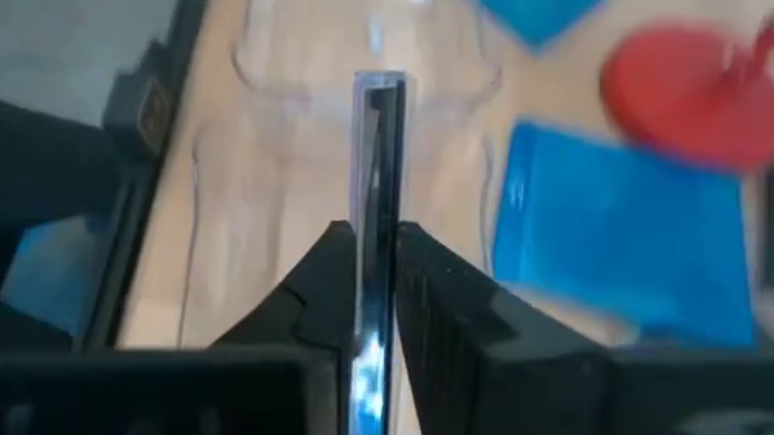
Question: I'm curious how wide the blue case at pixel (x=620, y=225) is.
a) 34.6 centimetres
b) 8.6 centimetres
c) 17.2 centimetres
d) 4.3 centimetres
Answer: c

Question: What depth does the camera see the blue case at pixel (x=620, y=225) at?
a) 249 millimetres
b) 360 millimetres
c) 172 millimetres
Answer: b

